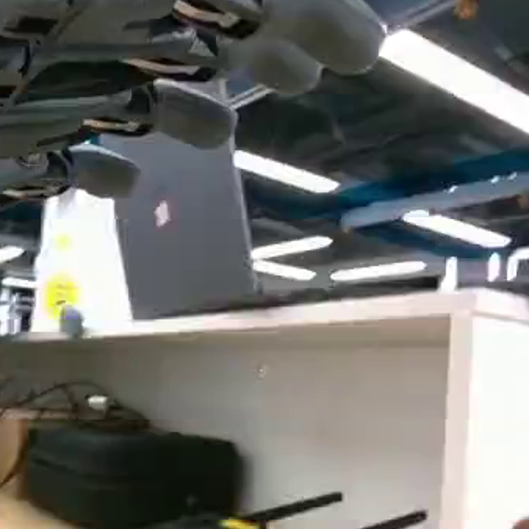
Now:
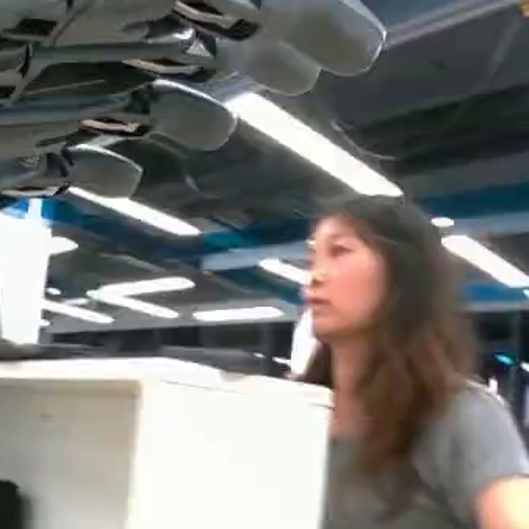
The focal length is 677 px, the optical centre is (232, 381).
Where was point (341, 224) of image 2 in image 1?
out of view
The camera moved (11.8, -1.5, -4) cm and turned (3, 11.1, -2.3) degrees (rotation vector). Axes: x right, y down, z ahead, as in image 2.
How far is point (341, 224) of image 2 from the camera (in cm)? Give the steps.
Same point in image 1: out of view, so can't triangulate
Depth by eye ≈ 91.1 cm
